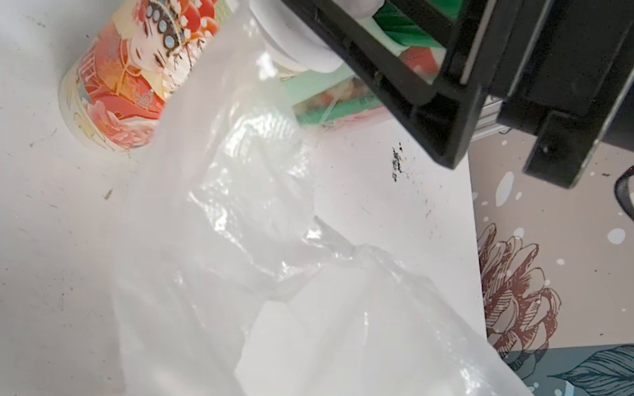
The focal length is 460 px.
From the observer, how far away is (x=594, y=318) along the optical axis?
741 millimetres

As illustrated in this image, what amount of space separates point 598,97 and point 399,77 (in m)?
0.05

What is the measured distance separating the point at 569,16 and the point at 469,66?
2.6cm

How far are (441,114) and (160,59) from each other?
0.447 ft

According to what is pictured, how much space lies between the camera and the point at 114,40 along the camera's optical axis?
0.739 feet

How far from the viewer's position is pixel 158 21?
203 mm

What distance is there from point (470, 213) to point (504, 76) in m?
0.76

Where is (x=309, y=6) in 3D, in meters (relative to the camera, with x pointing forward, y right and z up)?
(0.157, -0.004, 0.059)

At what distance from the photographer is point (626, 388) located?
2.241ft

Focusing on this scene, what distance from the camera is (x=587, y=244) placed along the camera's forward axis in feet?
2.57

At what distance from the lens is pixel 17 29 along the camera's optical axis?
259 millimetres

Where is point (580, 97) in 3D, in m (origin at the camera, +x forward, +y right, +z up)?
(0.130, 0.068, 0.024)

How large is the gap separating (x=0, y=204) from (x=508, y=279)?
2.648ft

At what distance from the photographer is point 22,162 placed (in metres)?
0.24

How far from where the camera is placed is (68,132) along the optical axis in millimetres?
270

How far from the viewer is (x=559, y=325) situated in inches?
30.23

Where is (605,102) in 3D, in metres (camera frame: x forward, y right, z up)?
(0.127, 0.072, 0.022)

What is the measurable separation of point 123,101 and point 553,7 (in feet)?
0.65
